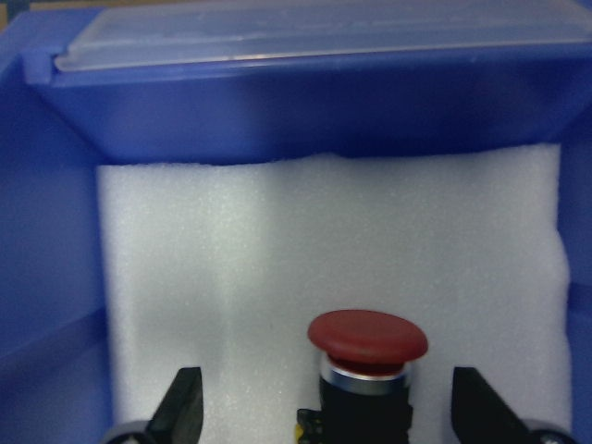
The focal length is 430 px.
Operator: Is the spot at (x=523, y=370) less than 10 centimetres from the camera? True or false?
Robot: false
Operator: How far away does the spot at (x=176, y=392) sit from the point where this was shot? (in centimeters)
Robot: 12.0
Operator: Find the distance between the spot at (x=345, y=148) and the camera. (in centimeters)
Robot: 15.7
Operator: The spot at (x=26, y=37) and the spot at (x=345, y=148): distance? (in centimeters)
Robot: 10.6
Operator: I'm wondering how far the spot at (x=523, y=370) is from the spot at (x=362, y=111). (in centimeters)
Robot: 11.4
